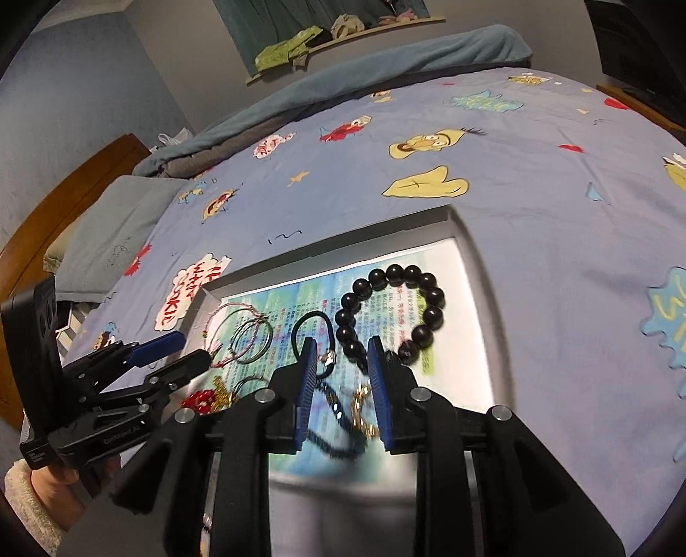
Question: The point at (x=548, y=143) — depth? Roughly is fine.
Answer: About 24 cm.

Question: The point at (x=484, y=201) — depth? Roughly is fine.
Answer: About 23 cm.

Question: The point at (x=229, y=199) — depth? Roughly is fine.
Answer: About 56 cm.

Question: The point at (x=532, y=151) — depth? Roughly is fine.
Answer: About 25 cm.

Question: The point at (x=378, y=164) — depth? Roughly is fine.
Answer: About 37 cm.

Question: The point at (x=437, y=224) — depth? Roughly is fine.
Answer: About 20 cm.

